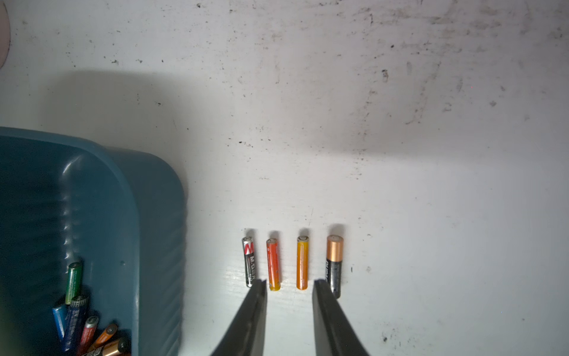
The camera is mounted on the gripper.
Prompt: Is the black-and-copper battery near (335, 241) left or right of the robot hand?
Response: right

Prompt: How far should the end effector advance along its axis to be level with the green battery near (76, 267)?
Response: 0.084 m

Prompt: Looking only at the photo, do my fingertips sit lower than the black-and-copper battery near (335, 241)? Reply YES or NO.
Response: YES

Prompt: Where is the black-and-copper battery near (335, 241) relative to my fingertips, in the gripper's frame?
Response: 0.041 m to the right; 0.029 m down; 0.063 m forward

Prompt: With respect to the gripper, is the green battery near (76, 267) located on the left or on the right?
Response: left

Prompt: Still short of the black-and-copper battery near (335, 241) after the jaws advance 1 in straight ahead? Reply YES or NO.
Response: YES

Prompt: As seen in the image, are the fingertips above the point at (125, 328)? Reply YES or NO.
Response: YES

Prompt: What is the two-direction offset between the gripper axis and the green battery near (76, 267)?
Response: 0.221 m to the left; 0.085 m down

